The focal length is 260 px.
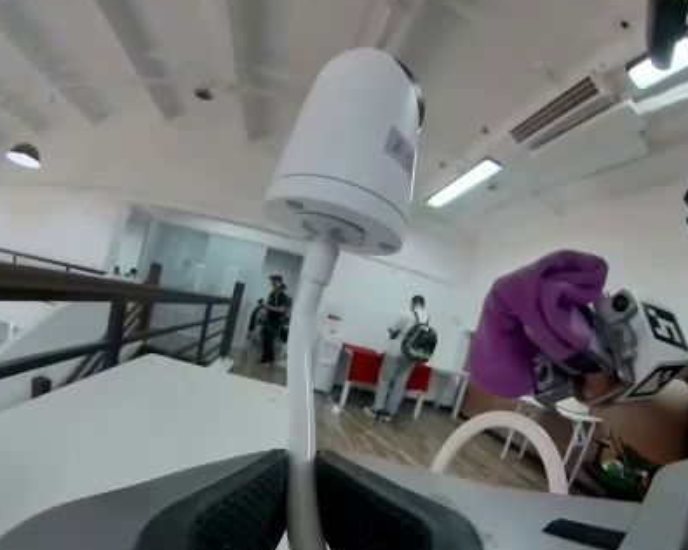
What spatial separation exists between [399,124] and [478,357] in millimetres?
201

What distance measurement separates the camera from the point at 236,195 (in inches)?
161.39

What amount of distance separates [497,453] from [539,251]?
2.697 metres

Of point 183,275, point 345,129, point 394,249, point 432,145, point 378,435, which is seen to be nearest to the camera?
point 345,129

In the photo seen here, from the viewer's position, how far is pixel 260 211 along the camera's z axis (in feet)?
13.624

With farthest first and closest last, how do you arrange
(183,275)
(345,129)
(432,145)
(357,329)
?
(183,275), (357,329), (432,145), (345,129)

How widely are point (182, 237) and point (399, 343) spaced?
16.927ft

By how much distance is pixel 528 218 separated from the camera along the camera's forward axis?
3692mm

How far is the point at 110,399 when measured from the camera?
0.424 m

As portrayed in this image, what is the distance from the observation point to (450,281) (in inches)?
181.11

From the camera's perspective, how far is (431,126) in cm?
307.0

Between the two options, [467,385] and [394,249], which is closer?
[394,249]

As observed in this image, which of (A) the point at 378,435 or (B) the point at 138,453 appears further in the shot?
(A) the point at 378,435

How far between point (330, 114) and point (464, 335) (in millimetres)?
4860

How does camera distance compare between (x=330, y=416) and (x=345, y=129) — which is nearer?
(x=345, y=129)

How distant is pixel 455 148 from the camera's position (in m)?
3.276

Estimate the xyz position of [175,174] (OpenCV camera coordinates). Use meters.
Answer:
(-2.794, -1.832, 3.901)

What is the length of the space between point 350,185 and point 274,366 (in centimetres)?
475.5

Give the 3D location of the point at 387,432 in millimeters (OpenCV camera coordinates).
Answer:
(543, 1745, 2644)

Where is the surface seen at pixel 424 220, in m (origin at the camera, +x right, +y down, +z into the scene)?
(1.408, -0.977, 4.690)

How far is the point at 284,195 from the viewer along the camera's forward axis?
114 millimetres

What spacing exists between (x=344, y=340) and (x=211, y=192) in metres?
3.271

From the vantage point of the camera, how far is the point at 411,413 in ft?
11.566
